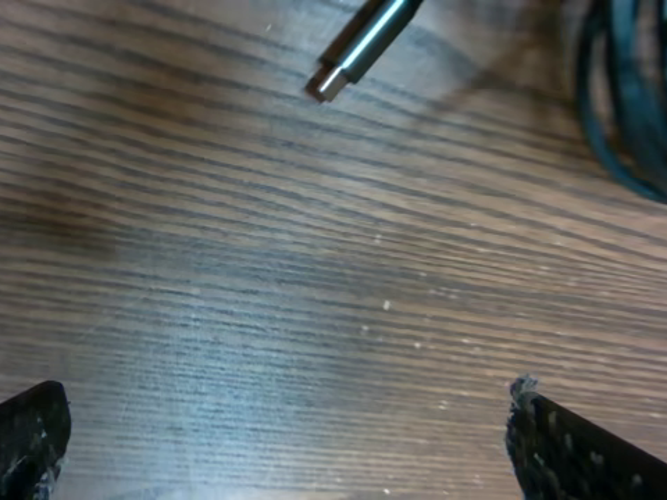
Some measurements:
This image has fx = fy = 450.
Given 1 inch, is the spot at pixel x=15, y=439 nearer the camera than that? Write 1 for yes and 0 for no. 0
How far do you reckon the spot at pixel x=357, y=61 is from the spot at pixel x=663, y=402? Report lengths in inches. About 7.1 inches
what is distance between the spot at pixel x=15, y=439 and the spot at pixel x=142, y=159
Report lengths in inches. About 2.8 inches
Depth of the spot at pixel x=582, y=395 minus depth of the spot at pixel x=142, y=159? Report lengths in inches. About 2.5 inches
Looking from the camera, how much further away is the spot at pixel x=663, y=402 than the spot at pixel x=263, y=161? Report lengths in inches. About 2.6 inches
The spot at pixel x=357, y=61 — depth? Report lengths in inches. About 4.4 inches
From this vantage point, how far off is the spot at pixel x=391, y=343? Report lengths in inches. About 5.9 inches
